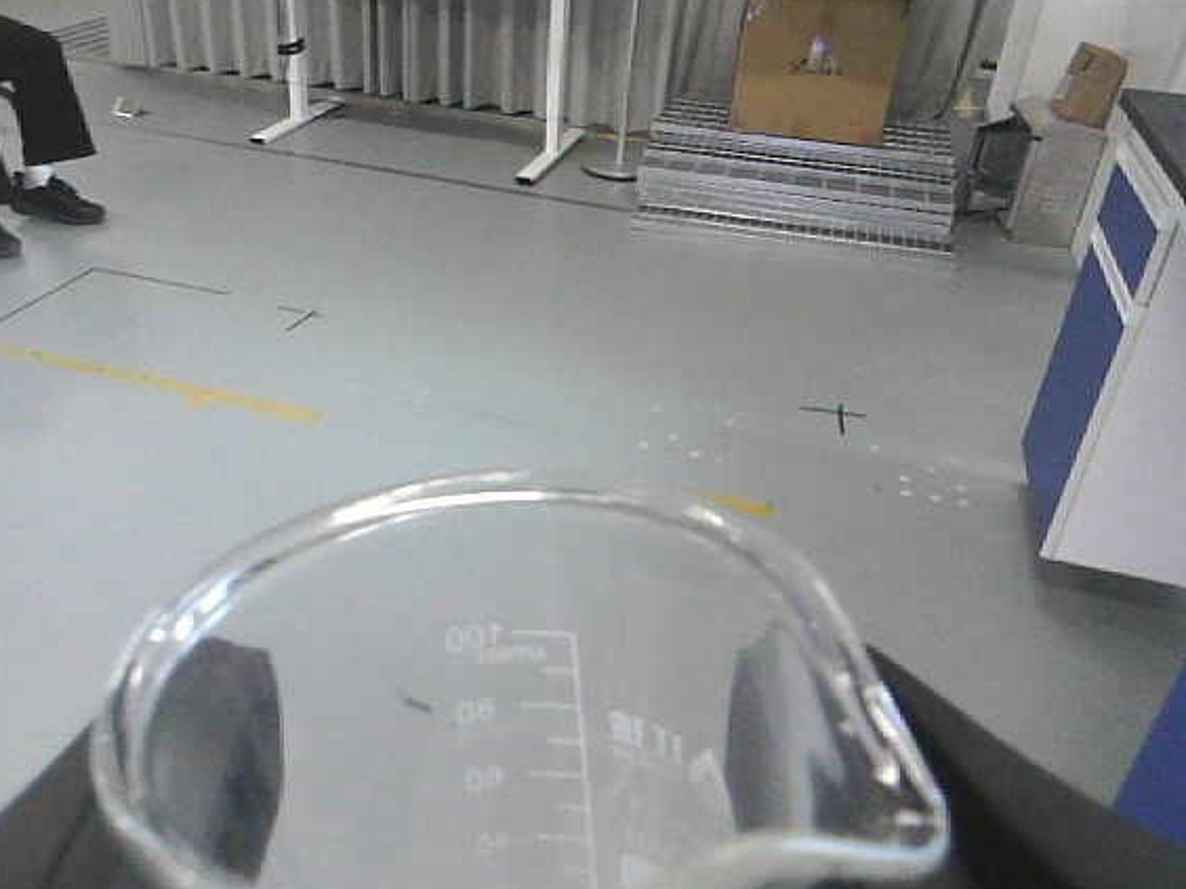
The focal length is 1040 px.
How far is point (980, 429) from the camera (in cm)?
230.5
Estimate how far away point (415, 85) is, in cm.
432.6
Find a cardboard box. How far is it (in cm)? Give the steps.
Position in the image: (823, 36)
Opposite edges: (740, 41), (896, 64)
Apparent size = √((896 − 740)² + (64 − 41)²) = 158 px
True size ≈ 48.5 cm
Distance from the camera = focal length × true size ÷ apparent size = 1040 × 48.5 ÷ 158 = 319.2 cm
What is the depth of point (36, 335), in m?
2.500
